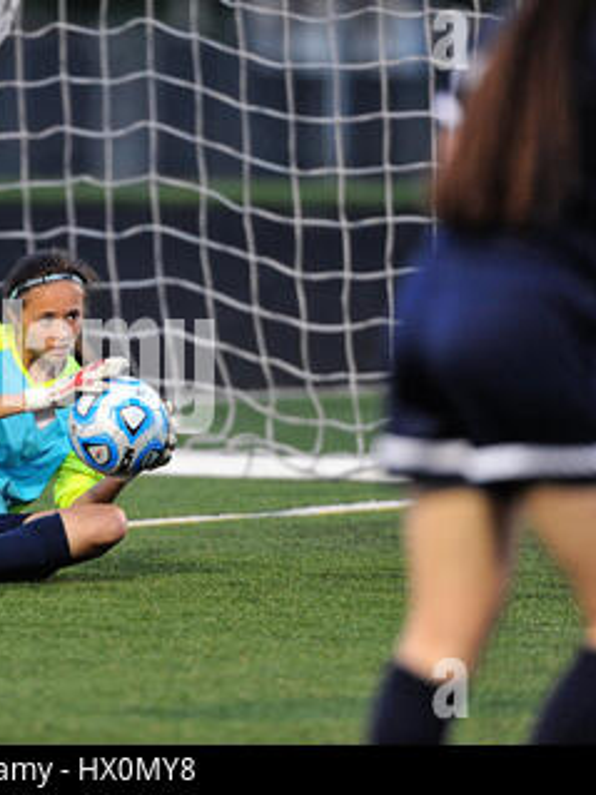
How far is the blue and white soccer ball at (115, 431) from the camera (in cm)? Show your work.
Endpoints: (69, 433), (175, 433)
Physical size ≈ 26.2 cm
Size in pixels = 175 - 69 = 106 px
Focal length ≈ 4190 px
Distance = focal length × physical size / size in pixels = 4190 × 26.2 / 106 = 1035.6 cm
